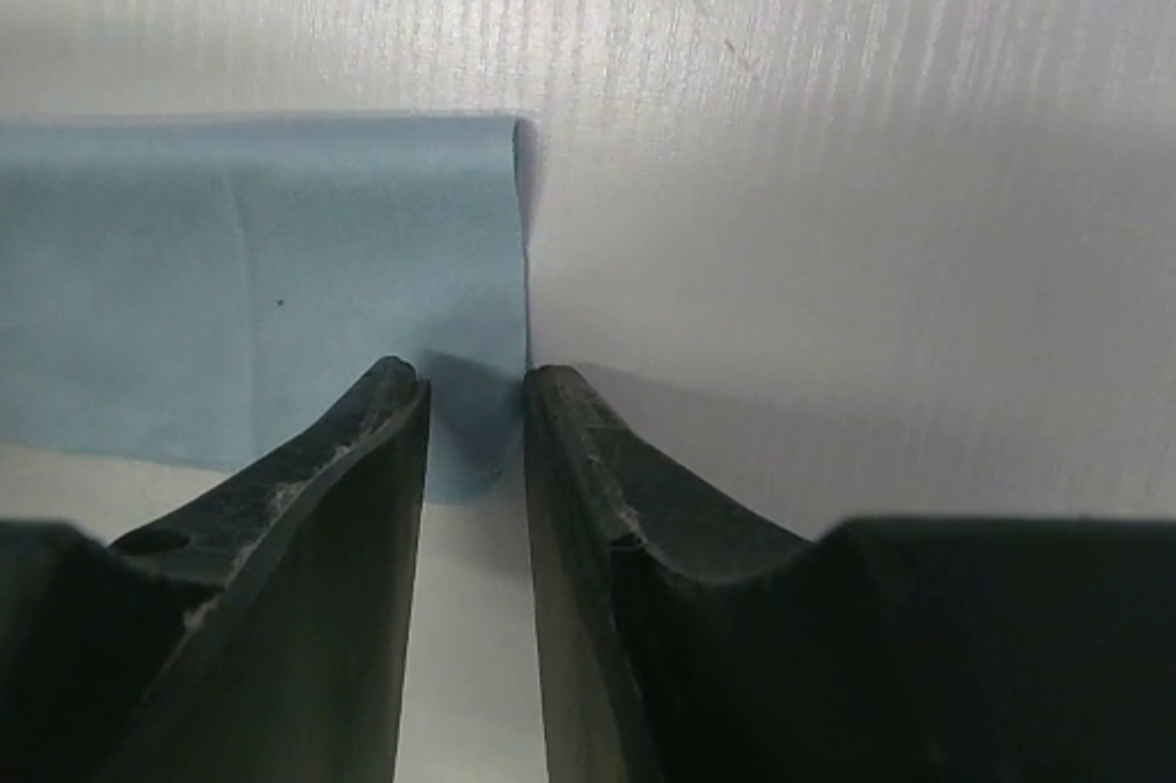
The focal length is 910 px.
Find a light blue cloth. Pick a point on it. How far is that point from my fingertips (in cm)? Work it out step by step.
Where the fingertips would meet: pixel (472, 386), depth ≈ 14.9 cm
Light blue cloth: pixel (155, 292), depth ≈ 17.1 cm
Ahead = object depth - fingertip depth = 17.1 - 14.9 = 2.2 cm
Right of the fingertips ≈ -6.1 cm
Down from the fingertips ≈ -1.5 cm
Total distance = sqrt(ahead^2 + right^2 + down^2) = sqrt(2.2^2 + (-6.1)^2 + (-1.5)^2) = 6.7 cm
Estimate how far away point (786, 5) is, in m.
0.134
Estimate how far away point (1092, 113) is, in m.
0.125
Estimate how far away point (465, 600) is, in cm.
16.4
